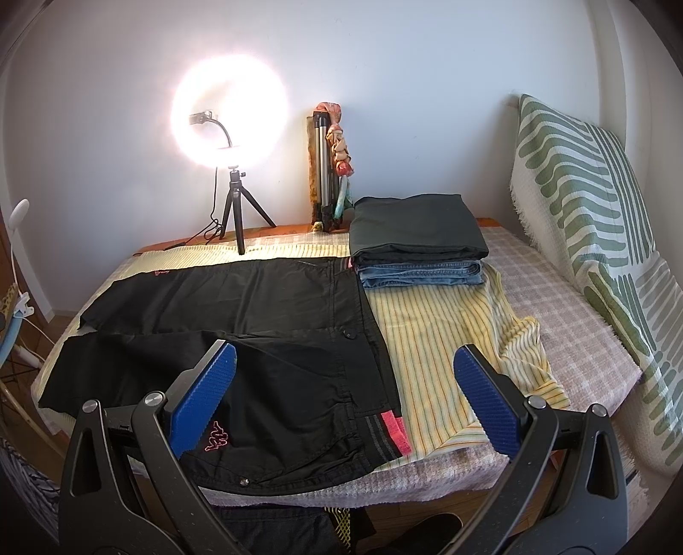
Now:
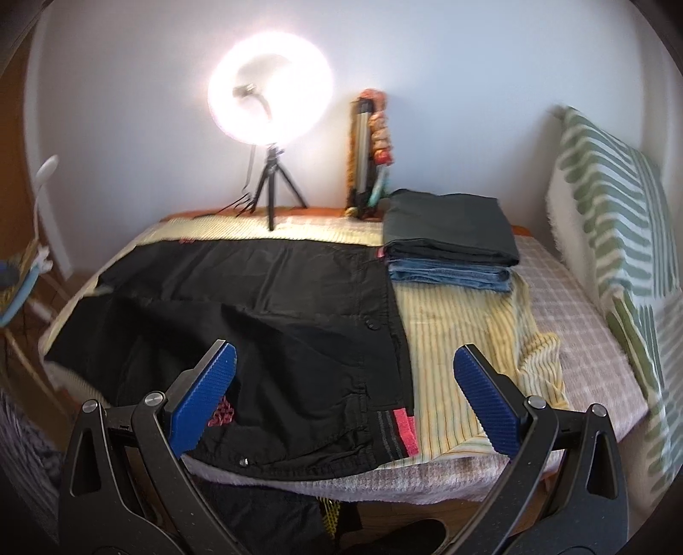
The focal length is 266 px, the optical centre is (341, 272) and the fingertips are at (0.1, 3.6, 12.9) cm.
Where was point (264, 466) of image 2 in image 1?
[263, 483]
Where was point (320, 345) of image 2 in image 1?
[301, 360]
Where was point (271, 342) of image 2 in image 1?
[253, 363]
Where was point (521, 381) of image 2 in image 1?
[504, 368]
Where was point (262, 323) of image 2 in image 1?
[242, 345]
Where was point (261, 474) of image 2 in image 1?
[262, 491]
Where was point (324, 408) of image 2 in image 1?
[312, 421]
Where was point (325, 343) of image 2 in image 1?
[305, 357]
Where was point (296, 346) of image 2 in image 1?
[276, 365]
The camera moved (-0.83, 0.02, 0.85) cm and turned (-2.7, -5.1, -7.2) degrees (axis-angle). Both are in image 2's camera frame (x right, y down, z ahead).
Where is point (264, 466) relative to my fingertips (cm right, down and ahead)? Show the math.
Same point in image 1: (263, 483)
Lens distortion: too large to triangulate
Depth ≈ 18.3 cm
Right of the camera ≈ -7.0 cm
Down from the camera ≈ 17.4 cm
Offset = (right, down, depth) - fingertips = (-7.0, 17.4, 18.3) - (0.1, 3.6, 12.9) = (-7.1, 13.8, 5.4) cm
Between the fingers? no
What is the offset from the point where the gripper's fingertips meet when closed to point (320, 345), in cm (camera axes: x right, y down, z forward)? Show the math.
Same point in image 1: (301, 360)
Lens distortion: small
Corrected for the turn = (301, 360) rotated by (2.7, 5.1, 7.2) degrees = (316, 341)
Disparity in x = 316 - 320 = -4 px, too small to triangulate
Depth ≈ 30.2 cm
Right of the camera ≈ -2.5 cm
Down from the camera ≈ 8.6 cm
Offset = (right, down, depth) - fingertips = (-2.5, 8.6, 30.2) - (0.1, 3.6, 12.9) = (-2.6, 5.0, 17.3) cm
Between the fingers? no
